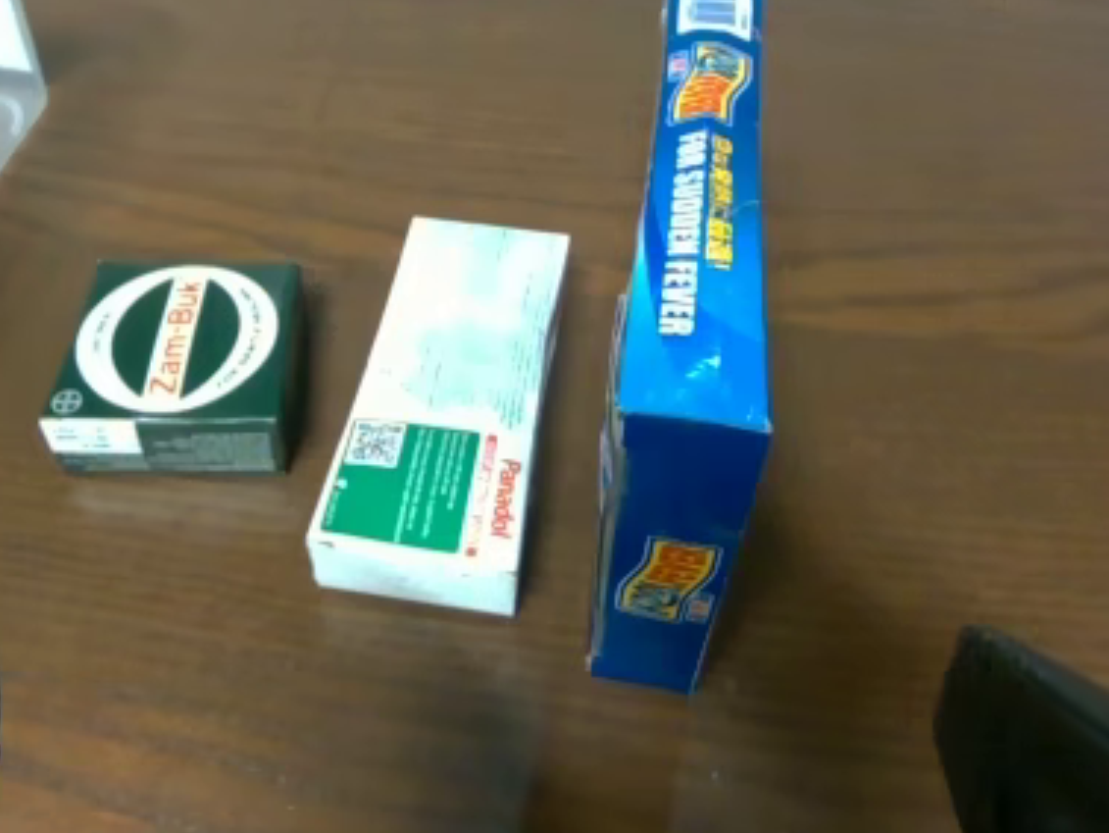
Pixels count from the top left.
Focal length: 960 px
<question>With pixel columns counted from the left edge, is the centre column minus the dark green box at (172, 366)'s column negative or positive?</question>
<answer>positive</answer>
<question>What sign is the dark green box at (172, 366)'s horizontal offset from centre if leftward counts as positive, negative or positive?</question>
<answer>positive</answer>
